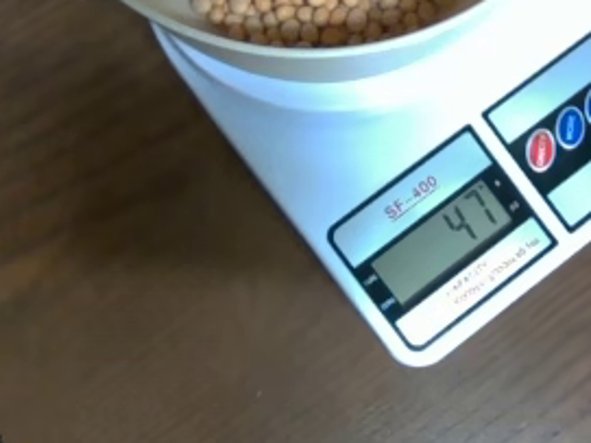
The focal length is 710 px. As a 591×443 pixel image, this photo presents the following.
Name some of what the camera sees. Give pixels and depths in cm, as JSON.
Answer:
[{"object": "scale", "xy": [288, 121], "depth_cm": 26.1}]

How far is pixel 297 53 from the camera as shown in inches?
7.09

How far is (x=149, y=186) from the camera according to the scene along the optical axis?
0.28 metres

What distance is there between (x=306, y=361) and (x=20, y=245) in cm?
11.9

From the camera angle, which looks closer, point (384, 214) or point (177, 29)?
point (177, 29)

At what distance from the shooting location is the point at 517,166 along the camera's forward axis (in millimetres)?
256

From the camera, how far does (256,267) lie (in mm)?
274

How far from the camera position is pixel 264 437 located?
26.2 centimetres

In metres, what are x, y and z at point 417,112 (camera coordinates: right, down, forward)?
(0.045, -0.040, 0.258)

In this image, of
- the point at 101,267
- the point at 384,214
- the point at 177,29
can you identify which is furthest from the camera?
the point at 101,267

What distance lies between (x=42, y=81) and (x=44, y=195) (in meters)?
0.05

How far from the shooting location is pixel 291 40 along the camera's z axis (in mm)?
240

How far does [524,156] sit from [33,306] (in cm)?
19.3

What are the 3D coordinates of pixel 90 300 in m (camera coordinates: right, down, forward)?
(-0.077, 0.030, 0.276)

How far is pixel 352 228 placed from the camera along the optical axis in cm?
25.4

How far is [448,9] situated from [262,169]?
0.09 meters

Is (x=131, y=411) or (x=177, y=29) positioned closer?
(x=177, y=29)

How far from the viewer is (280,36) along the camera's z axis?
0.790 feet
